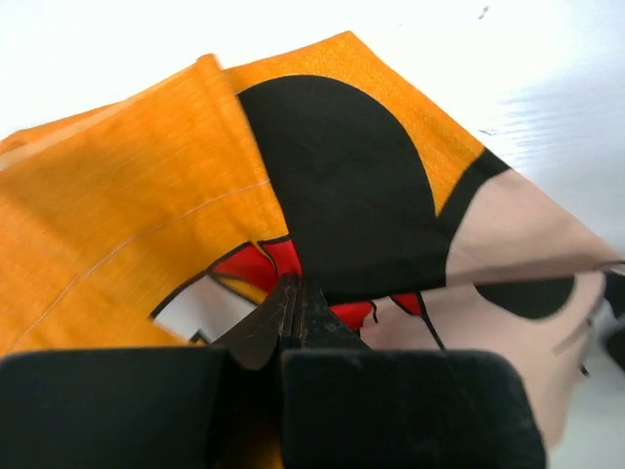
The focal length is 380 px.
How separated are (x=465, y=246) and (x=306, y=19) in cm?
11.6

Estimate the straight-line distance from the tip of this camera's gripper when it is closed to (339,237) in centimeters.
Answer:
2.7

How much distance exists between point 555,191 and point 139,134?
17.8cm

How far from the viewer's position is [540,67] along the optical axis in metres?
0.157

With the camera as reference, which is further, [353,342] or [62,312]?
[62,312]

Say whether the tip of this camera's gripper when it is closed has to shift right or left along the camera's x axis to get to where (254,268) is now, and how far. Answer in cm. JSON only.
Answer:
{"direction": "left", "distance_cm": 2.0}

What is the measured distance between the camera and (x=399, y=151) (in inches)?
6.31

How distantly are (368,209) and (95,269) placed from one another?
0.119 m

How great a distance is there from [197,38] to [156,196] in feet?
0.219

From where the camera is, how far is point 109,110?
0.154 metres

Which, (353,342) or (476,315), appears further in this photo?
(476,315)

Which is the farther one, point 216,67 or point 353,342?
point 216,67

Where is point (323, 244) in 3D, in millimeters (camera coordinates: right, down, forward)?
(4, 2, 163)

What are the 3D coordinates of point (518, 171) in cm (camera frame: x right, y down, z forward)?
(8.8, -3.0, 16.5)

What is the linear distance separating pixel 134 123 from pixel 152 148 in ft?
0.039

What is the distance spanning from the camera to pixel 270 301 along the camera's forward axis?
112mm

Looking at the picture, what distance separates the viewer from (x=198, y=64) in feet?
0.503

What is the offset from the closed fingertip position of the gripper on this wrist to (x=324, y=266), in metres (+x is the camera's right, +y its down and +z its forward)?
(0.010, -0.005, 0.014)

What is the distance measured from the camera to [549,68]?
0.157 meters

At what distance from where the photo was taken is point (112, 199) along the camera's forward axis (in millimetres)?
157

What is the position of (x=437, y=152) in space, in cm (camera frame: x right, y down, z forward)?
(5.2, -3.7, 16.2)

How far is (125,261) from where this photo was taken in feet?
0.528

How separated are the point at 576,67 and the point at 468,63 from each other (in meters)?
0.046

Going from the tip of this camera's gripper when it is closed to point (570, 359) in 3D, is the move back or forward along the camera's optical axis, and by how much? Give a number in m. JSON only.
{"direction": "forward", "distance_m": 0.019}

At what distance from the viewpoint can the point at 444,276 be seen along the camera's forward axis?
0.552ft
